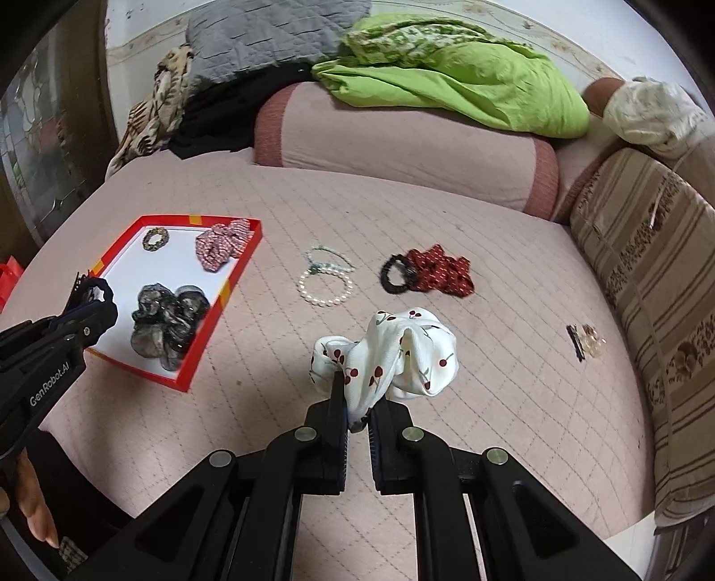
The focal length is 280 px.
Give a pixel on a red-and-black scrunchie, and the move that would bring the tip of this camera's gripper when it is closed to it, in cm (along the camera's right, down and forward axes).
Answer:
(428, 270), offset (9.9, -8.7, 22.1)

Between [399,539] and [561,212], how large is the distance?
793mm

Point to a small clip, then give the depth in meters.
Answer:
[586, 342], 0.310 meters

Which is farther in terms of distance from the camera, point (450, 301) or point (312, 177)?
point (312, 177)

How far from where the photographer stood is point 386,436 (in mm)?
76

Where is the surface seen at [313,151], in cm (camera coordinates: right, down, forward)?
(-9.4, -37.3, 57.0)

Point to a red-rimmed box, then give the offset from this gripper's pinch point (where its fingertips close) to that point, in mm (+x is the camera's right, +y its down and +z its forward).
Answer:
(197, 351), offset (-161, 7, 121)

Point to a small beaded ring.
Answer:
(155, 237)

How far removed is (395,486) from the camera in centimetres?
6.2

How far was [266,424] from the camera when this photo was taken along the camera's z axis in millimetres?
227

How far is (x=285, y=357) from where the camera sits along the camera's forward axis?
278 millimetres

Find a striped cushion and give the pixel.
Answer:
(647, 277)

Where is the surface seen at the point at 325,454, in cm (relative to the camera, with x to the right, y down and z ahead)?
(-0.8, 4.1, 6.9)

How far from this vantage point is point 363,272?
0.37m

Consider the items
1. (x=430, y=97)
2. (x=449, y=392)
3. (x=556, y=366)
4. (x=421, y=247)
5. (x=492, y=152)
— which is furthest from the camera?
(x=492, y=152)

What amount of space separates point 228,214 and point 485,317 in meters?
0.44

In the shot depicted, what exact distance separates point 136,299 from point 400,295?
36.0 centimetres

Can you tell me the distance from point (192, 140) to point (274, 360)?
735mm

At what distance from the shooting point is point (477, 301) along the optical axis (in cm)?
35.2

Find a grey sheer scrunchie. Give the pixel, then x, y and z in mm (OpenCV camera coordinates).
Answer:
(167, 317), at (-184, 9, 229)

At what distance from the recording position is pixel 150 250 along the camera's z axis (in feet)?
1.14

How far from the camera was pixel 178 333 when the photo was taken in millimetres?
232

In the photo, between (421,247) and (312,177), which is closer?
(421,247)
